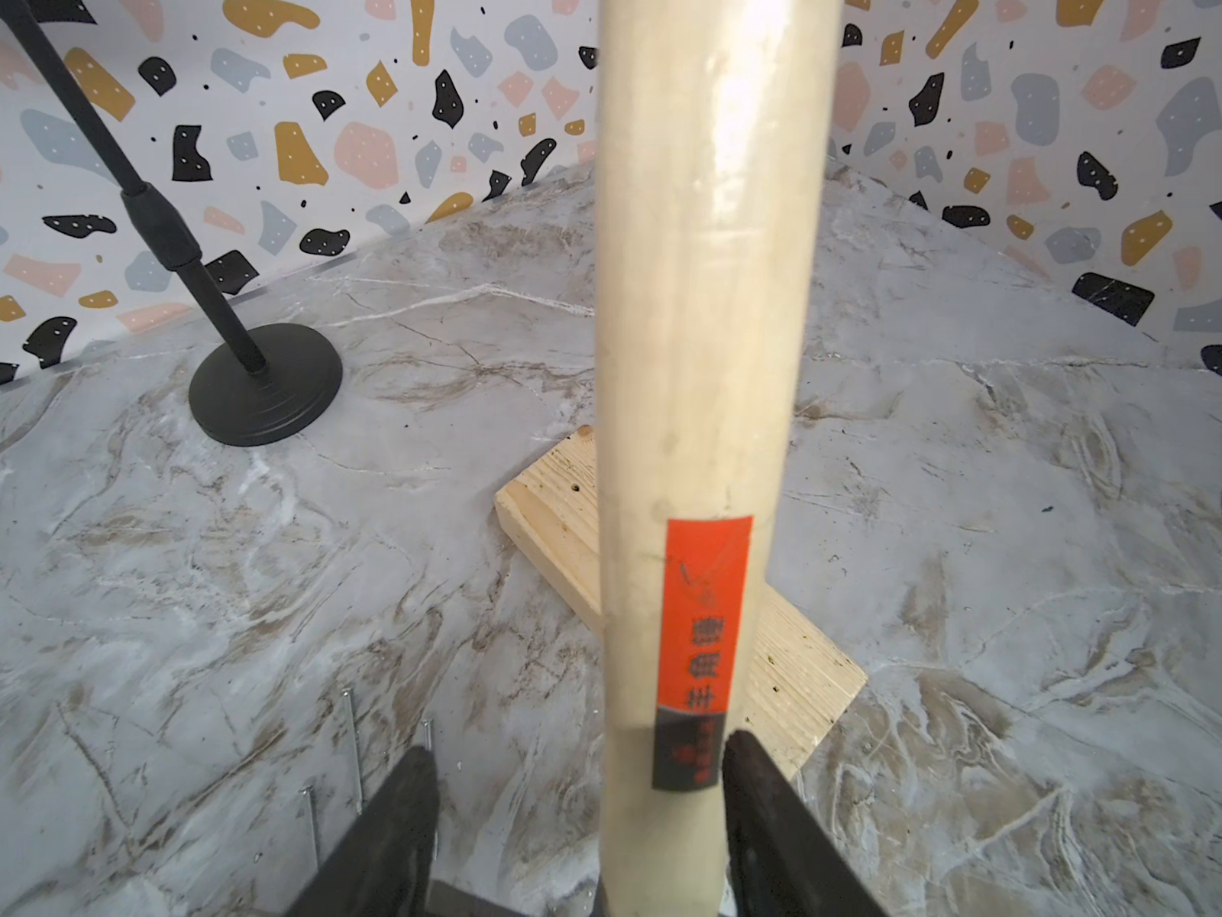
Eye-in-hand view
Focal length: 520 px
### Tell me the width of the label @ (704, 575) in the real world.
~1.4 centimeters

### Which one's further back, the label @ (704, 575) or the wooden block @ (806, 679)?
the wooden block

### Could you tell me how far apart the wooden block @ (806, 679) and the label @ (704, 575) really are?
~19.6 centimeters

